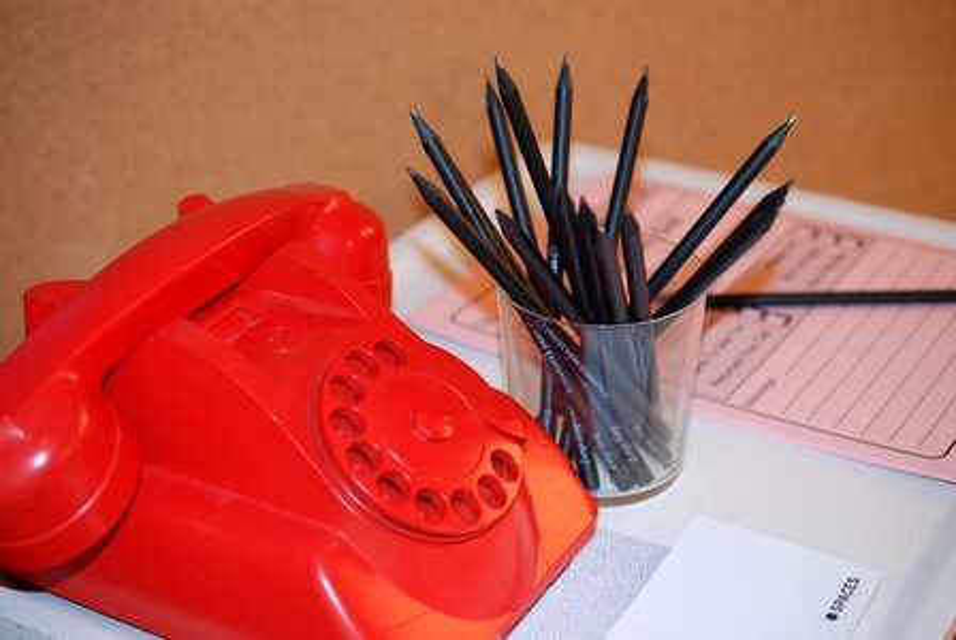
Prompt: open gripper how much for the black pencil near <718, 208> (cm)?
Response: I'd say 0.7 centimetres.

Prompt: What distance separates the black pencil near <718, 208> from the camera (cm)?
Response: Roughly 78.4 centimetres from the viewpoint.

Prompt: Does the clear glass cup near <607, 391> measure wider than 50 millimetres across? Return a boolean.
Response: true

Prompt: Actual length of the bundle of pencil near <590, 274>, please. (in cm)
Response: Looks like 17.0 centimetres.

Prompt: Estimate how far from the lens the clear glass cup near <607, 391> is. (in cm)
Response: Looks like 79.8 centimetres.

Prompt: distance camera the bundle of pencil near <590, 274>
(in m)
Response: It's about 0.774 metres away.

